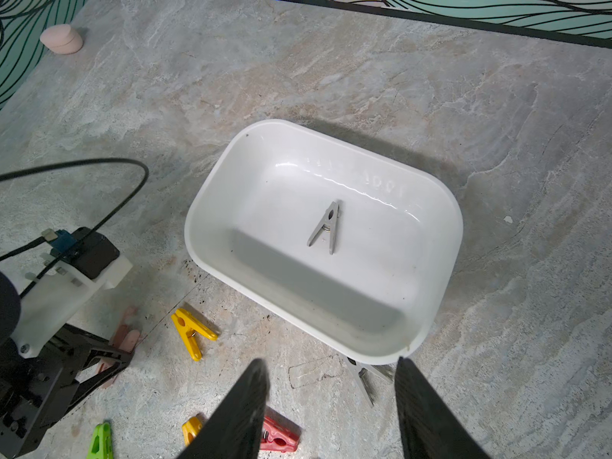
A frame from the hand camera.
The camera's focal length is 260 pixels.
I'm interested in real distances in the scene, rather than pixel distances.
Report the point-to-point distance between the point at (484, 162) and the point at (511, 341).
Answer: approx. 18.5cm
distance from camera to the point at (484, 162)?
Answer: approx. 29.2cm
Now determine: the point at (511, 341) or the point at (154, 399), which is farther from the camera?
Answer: the point at (154, 399)
